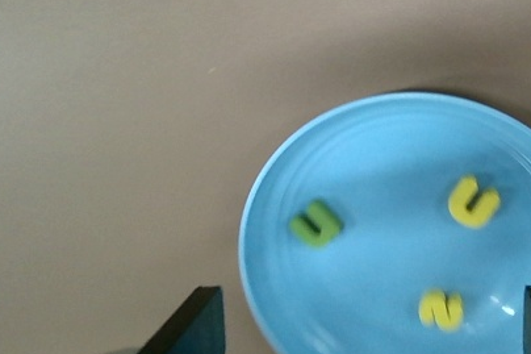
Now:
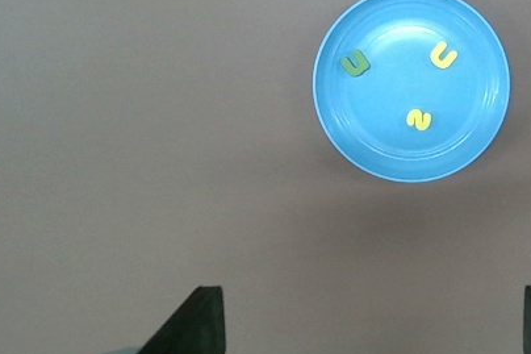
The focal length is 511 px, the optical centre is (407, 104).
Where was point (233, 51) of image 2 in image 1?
[115, 213]
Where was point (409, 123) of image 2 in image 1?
[424, 318]
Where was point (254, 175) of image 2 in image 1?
out of view
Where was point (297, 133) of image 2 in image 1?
[241, 333]
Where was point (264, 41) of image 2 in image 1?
[161, 193]
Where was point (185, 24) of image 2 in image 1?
[33, 174]
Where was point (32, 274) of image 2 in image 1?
out of view
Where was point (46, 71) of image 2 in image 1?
out of view
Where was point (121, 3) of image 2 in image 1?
out of view
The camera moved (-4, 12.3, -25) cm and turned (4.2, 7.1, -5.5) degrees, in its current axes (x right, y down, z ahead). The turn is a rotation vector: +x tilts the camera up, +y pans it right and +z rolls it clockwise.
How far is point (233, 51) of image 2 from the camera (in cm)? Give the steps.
In image 1: (115, 213)
Lens distortion: small
With the camera's turn undone = (115, 213) rotated by (-4.2, -7.1, 5.5) degrees = (5, 229)
Shift in x = 5 - 233 = -228 px
Pixels from centre = 5 - 407 = -402 px
Depth = (focal length * move right - pixels from centre * move ahead) / shift = (511 * (-4) - (-402) * (-25)) / (-228) = (-2044 - 10050) / (-228) = -12094 / (-228) = 53.0 cm
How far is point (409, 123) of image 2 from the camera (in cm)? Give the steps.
In image 1: (424, 318)
Lens distortion: small
With the camera's turn undone = (424, 318) rotated by (-4.2, -7.1, 5.5) degrees = (337, 363)
Shift in y = 363 - 123 = 240 px
Pixels from centre = 363 - 104 = 259 px
Depth = (focal length * move down - pixels from centre * move ahead) / shift = (511 * 12.3 - 259 * (-25)) / 240 = (6285.3 - (-6475)) / 240 = 12760.3 / 240 = 53.2 cm
